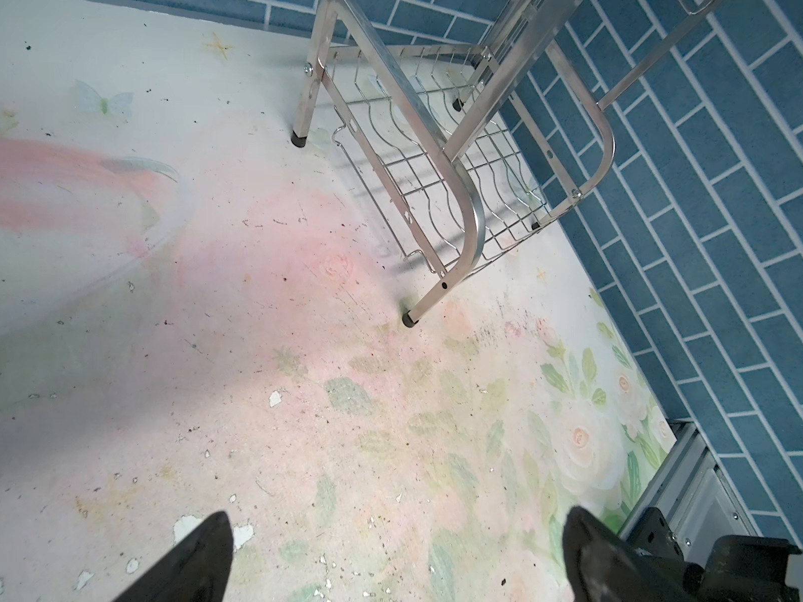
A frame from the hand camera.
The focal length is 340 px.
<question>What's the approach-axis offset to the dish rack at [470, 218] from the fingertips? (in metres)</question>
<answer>0.192 metres.</answer>
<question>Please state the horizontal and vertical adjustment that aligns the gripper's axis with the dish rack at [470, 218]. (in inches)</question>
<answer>Right 2.1 inches, up 1.5 inches.</answer>
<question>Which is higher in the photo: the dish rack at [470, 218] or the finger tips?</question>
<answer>The dish rack at [470, 218].</answer>
